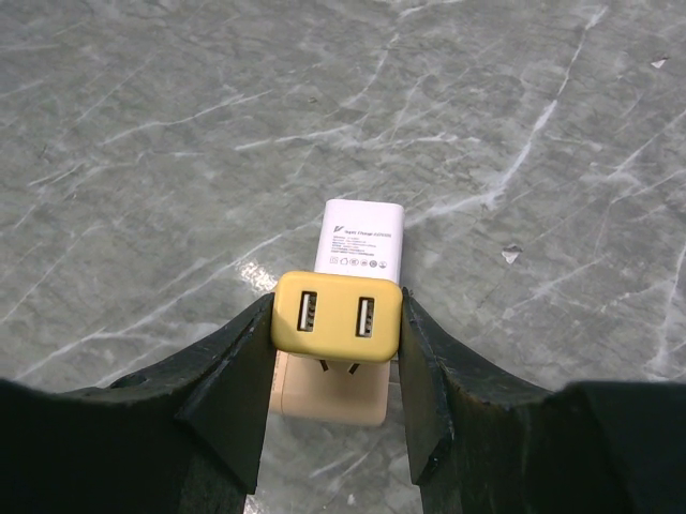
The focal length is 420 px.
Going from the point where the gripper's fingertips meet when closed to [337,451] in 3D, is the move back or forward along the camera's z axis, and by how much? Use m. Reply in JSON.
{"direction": "forward", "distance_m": 0.066}

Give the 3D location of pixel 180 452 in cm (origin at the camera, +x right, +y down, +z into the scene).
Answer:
(-2.7, 3.2, 6.7)

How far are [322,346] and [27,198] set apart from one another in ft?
0.924

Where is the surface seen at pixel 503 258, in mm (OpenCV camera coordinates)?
(91, 2, 251)

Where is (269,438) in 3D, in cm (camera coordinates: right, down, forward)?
(-4.3, 9.6, 21.9)

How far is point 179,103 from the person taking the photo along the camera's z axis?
1.044 feet

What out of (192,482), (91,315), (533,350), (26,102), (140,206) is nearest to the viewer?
(192,482)

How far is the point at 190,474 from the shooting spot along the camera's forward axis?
2.79 inches

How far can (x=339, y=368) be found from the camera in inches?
7.06

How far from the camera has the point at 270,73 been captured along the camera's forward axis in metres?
0.324

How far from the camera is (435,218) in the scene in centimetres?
26.5

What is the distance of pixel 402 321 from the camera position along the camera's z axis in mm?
129

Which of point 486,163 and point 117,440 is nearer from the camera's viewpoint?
point 117,440

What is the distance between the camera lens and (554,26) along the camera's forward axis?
0.325 metres

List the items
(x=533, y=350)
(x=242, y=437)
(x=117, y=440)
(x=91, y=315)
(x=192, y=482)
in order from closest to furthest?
(x=117, y=440) → (x=192, y=482) → (x=242, y=437) → (x=533, y=350) → (x=91, y=315)

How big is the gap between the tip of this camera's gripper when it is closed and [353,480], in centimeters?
11.2

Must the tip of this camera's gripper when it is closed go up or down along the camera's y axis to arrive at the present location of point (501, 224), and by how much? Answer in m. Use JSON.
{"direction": "up", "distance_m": 0.037}

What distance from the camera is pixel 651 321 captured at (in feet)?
0.757

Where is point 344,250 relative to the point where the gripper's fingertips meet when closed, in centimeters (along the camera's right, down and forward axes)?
(0.2, -2.1, 7.4)

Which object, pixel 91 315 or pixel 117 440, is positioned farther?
pixel 91 315

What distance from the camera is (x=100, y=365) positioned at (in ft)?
0.790

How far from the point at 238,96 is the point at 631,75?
0.947ft

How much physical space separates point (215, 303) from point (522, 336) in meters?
0.177

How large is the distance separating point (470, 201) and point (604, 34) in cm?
18.6

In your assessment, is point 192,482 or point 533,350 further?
point 533,350

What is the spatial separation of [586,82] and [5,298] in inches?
16.45

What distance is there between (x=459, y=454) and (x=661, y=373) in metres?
0.219
